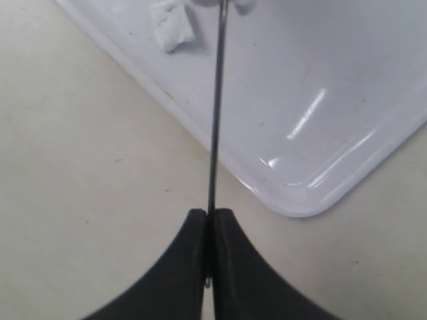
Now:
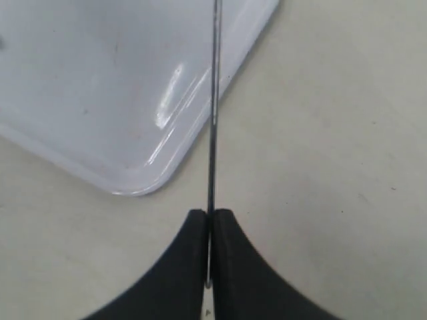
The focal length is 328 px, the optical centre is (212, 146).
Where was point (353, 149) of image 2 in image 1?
out of view
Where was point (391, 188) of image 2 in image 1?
out of view
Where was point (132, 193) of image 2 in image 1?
[287, 212]
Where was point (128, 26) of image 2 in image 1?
[328, 47]
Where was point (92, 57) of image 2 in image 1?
[284, 72]
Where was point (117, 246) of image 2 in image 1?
hidden
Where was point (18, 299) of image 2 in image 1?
hidden
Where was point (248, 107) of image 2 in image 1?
out of view
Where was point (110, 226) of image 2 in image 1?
[255, 237]
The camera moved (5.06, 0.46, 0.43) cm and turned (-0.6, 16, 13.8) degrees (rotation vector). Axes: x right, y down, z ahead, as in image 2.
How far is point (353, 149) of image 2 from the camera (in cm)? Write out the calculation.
In image 1: out of view, so can't triangulate
Estimated depth ~ 27.3 cm
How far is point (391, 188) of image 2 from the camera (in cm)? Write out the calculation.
In image 1: out of view, so can't triangulate
Estimated depth ~ 28.8 cm
